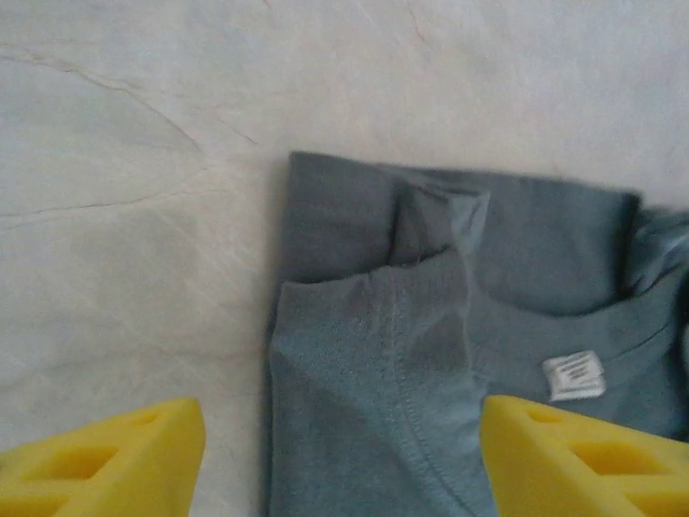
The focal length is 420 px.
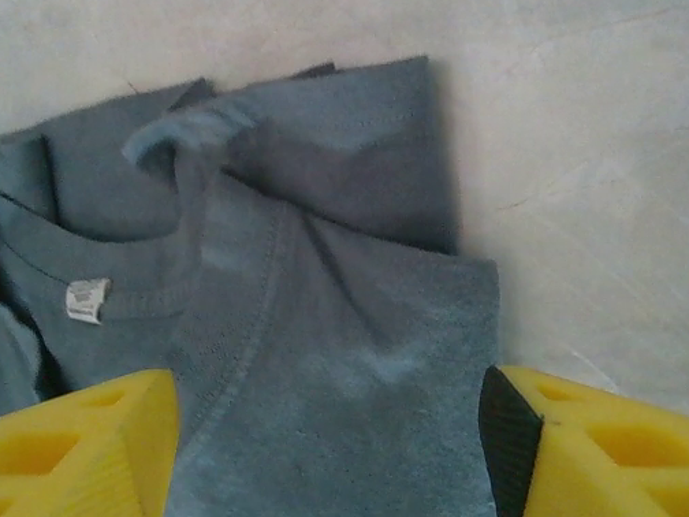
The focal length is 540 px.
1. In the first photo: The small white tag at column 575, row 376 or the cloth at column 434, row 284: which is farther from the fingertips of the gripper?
small white tag
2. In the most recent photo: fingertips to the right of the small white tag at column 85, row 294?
Yep
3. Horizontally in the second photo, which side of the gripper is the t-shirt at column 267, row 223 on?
left
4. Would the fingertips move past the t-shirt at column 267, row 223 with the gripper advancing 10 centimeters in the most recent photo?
Yep
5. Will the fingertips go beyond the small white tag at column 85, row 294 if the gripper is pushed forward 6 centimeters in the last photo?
Nope
